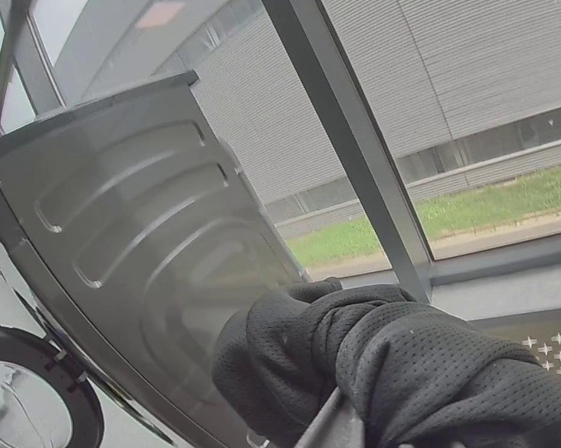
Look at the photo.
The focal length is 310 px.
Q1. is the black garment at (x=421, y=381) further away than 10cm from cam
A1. No.

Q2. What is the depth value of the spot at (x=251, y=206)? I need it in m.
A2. Approximately 0.61m.

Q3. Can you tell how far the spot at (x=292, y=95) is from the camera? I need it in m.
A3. 0.85m.

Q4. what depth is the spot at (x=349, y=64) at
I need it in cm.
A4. Looks like 74cm.

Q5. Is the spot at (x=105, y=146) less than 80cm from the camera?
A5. Yes.

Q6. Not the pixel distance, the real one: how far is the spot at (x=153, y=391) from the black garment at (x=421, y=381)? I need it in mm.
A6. 434mm or so.

